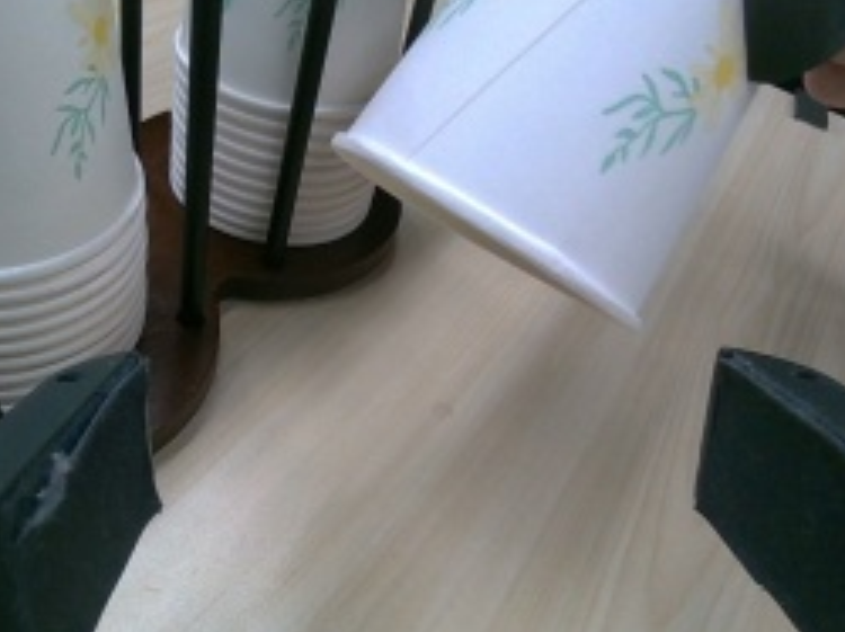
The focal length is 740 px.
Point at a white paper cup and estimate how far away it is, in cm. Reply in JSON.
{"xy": [556, 147], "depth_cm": 11.8}
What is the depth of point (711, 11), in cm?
11.9
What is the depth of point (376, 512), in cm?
19.9
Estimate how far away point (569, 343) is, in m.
0.26
